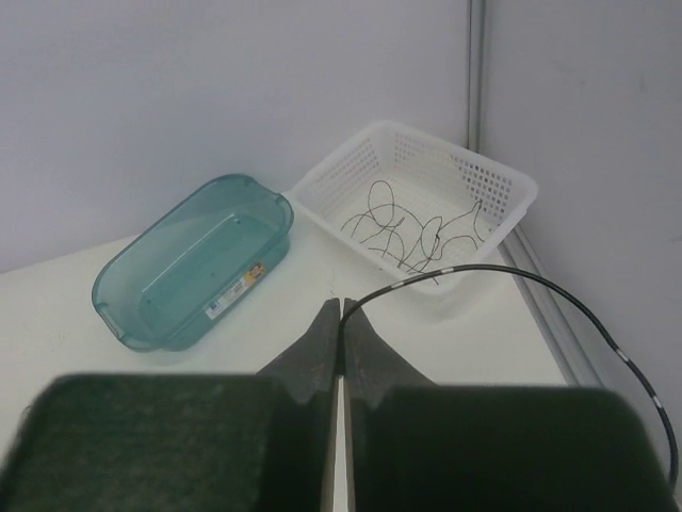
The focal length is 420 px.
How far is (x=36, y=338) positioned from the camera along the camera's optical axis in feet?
2.698

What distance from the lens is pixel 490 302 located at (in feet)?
2.220

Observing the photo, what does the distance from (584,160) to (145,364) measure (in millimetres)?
764

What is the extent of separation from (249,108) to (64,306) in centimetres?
57.2

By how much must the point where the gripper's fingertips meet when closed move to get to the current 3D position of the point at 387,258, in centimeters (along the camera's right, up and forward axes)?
(8.0, 1.9, 58.3)

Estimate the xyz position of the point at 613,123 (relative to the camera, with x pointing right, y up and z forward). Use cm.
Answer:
(30.6, 15.4, 46.1)

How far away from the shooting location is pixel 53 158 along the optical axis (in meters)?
0.774

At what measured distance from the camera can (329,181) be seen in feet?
2.612

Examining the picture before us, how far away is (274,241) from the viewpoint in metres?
0.728

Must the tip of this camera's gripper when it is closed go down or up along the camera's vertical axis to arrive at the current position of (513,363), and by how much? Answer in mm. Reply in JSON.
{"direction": "down", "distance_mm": 136}

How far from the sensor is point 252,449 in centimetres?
3.1

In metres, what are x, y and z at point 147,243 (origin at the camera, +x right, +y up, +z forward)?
(-0.388, 0.031, 0.813)

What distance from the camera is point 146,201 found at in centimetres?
88.4

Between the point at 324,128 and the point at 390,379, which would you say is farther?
the point at 324,128

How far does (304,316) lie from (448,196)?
352 millimetres

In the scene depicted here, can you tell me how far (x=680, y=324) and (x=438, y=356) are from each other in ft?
0.991

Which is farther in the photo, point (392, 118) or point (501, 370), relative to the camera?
point (392, 118)

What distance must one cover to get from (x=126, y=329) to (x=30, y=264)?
482 millimetres

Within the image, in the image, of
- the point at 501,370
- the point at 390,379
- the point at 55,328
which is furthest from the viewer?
the point at 55,328

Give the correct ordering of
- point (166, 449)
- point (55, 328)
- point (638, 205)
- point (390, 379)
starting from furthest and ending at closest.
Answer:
point (55, 328), point (638, 205), point (390, 379), point (166, 449)

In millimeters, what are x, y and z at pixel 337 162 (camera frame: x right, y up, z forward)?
(-11, 187, 798)

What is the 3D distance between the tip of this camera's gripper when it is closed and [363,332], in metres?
0.043

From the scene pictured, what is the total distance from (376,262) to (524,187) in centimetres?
26.9

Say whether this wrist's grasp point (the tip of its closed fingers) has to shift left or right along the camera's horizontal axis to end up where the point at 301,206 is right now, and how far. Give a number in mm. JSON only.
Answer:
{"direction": "left", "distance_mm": 70}

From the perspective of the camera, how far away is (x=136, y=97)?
713mm

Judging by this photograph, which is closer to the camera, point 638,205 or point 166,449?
point 166,449

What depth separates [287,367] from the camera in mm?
84
